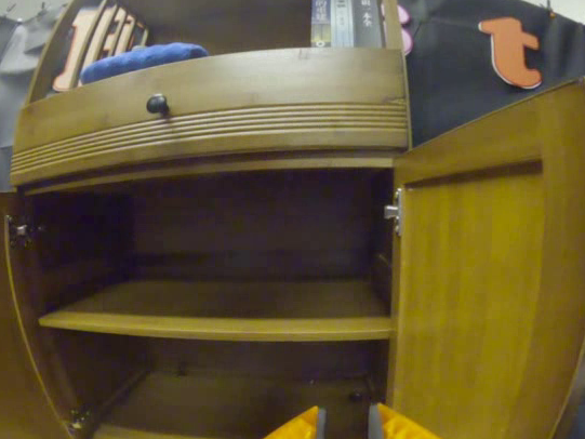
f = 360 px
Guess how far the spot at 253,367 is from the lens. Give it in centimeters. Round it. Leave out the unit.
76

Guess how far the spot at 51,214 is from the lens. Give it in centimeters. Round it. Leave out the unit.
47

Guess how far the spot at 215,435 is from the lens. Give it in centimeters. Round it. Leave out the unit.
54

